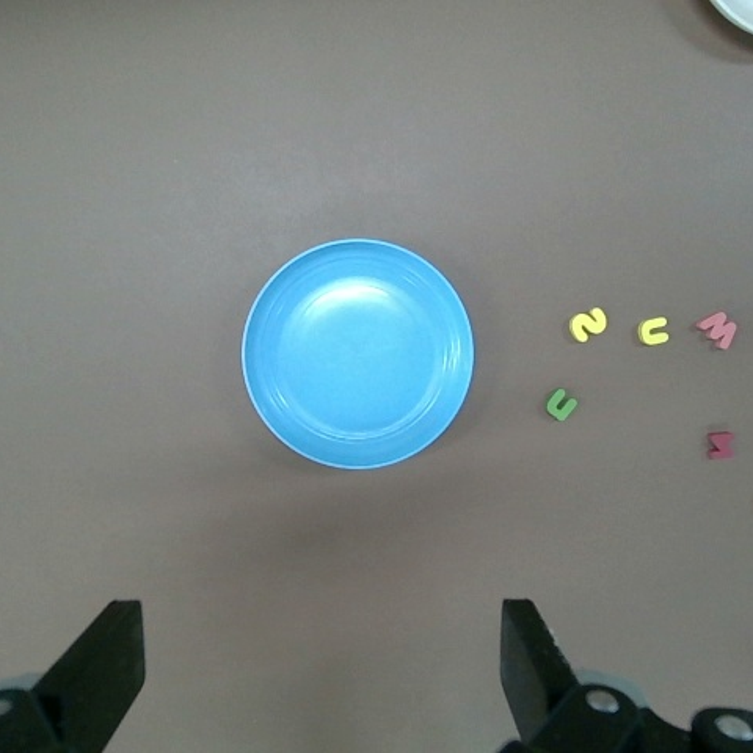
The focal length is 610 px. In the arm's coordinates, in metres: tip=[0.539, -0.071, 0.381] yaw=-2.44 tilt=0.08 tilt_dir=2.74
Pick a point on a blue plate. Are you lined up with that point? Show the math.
Blue plate: pixel (360, 336)
Spot straight below the gripper: (334, 384)
Error right in the image ≈ 0.023 m
Error up in the image ≈ 0.042 m
Image right, in the arm's axes = (cos(yaw), sin(yaw)) = (cos(-2.44), sin(-2.44)) = (-0.764, -0.645)
Image up, in the arm's axes = (-sin(yaw), cos(yaw)) = (0.645, -0.764)
Move = error right × image right + error up × image up = 0.023 × (-0.764, -0.645) + 0.042 × (0.645, -0.764) = (0.010, -0.047) m
Goal = tip + move = (0.539, -0.071) + (0.010, -0.047) = (0.549, -0.118) m
Length of the move = √(0.010² + (-0.047)²) = 0.048 m
Lined up (within 0.02 m)? 0.048 ≥ 0.02, so no
